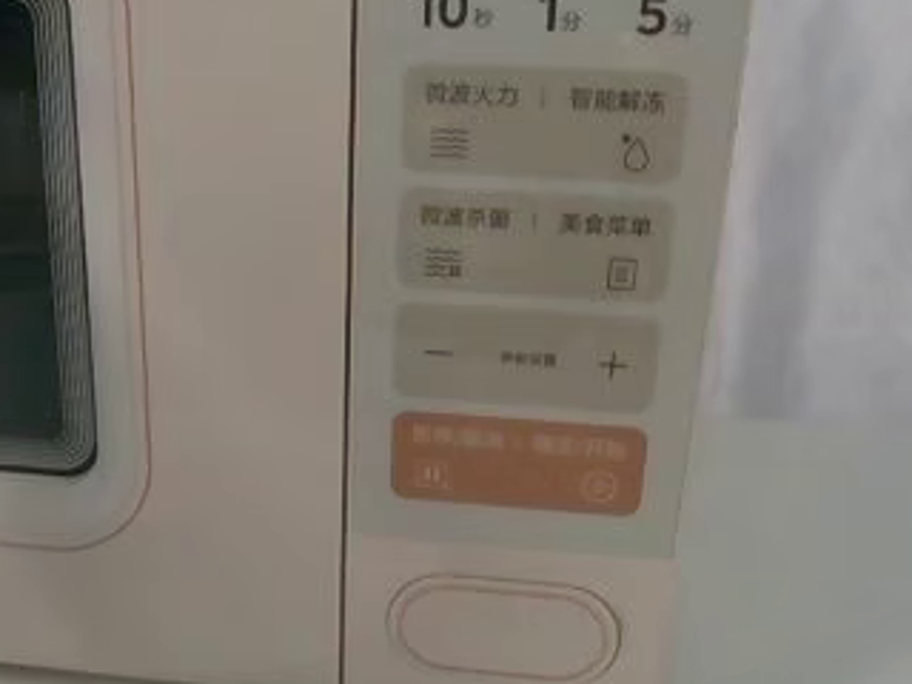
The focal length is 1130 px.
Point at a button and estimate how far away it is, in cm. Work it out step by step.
Pixel: (505, 625)
Opposite edges: (388, 622), (616, 636)
Size in pixels = √((616 - 388)² + (636 - 622)²) = 228 px
Real size ≈ 5.7 cm
Distance = focal length × real size / size in pixels = 1130 × 5.7 / 228 = 28.2 cm
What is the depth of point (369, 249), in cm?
25.1
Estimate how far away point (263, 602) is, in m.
0.29
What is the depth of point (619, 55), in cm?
22.8
